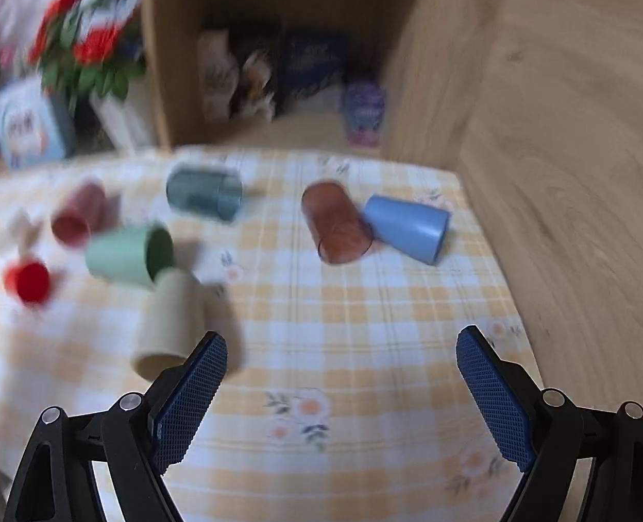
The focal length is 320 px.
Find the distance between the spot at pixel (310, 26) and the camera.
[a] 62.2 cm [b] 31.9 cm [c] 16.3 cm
[a]
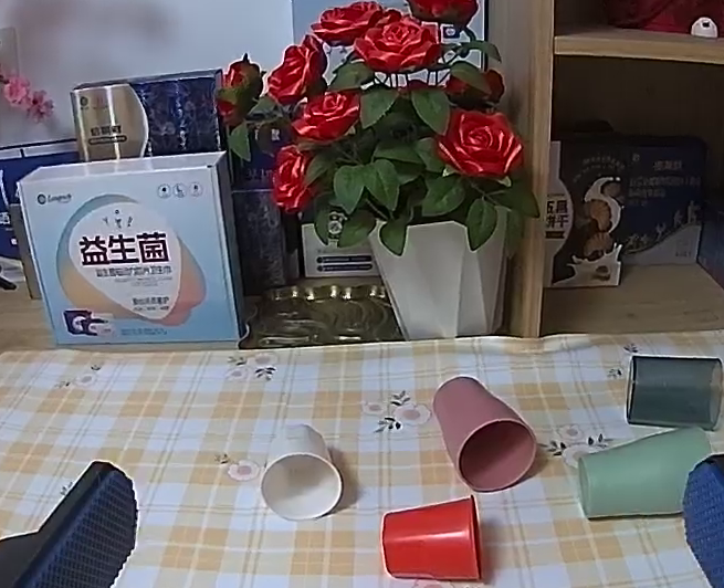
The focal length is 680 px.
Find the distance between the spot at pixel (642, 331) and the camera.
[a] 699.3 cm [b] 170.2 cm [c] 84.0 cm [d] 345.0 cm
[c]
